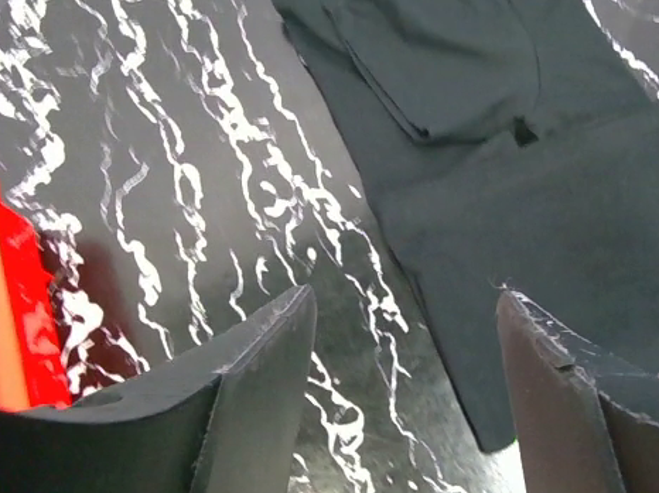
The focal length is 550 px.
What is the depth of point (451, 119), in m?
0.428
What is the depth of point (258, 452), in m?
0.100
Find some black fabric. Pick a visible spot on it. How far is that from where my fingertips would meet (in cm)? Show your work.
Where the fingertips would meet: pixel (406, 308), depth ≈ 14.9 cm
Black fabric: pixel (522, 167), depth ≈ 41.5 cm
Forward = object depth - fingertip depth = 41.5 - 14.9 = 26.6 cm
Right of the fingertips ≈ 8.4 cm
Down from the fingertips ≈ -7.2 cm
Distance = √(forward² + right² + down²) = √(26.6² + 8.4² + (-7.2)²) = 28.8 cm
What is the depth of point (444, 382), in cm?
37.4
